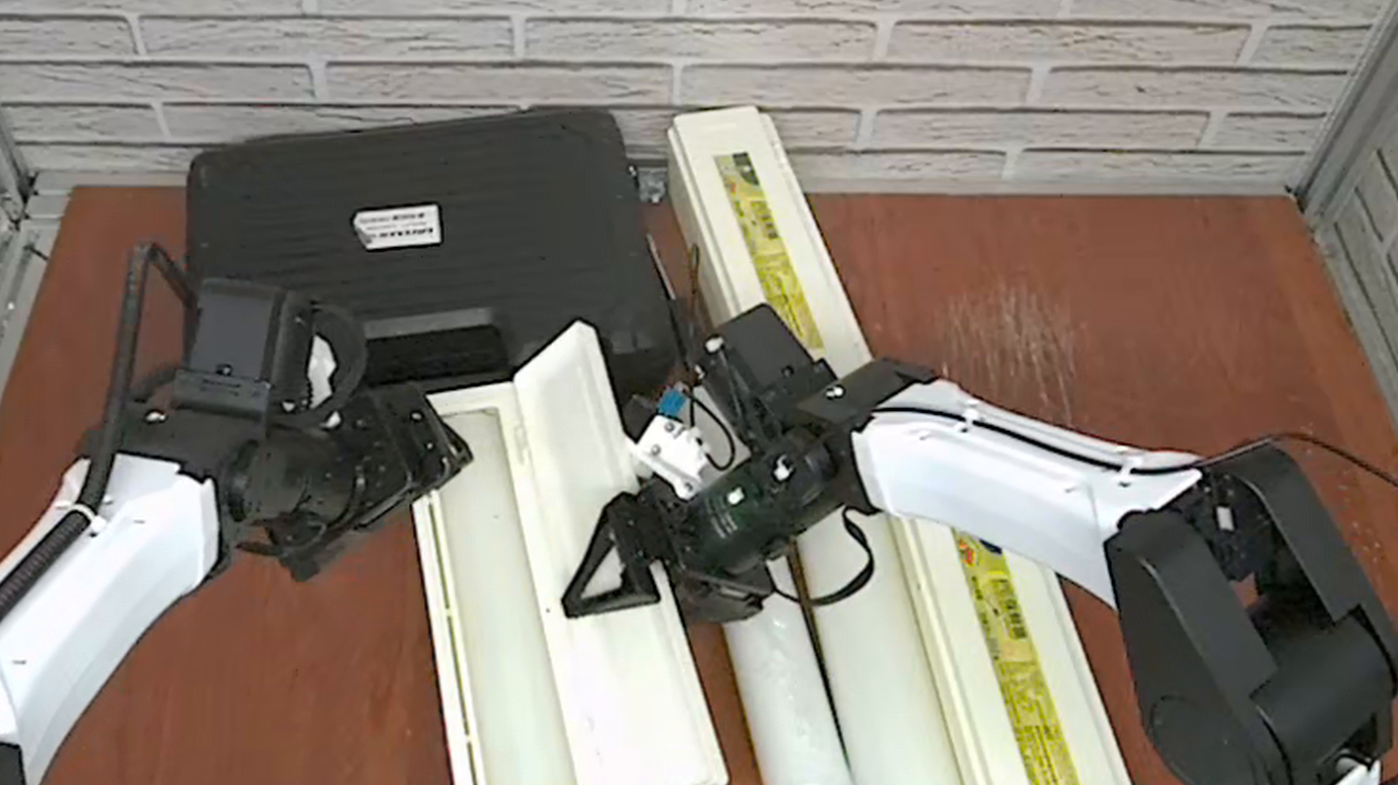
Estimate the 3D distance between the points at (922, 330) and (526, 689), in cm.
47.4
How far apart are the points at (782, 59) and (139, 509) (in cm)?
73.3
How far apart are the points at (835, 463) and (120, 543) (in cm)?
36.2
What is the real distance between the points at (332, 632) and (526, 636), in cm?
17.5
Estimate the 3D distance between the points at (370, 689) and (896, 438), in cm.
43.3
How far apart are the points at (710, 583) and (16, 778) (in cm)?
47.1
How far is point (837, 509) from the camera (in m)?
0.743
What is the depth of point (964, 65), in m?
1.183
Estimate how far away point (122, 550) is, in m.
0.561
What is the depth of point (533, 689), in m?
0.869
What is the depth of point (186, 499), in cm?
60.2
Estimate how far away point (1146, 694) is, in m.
0.566
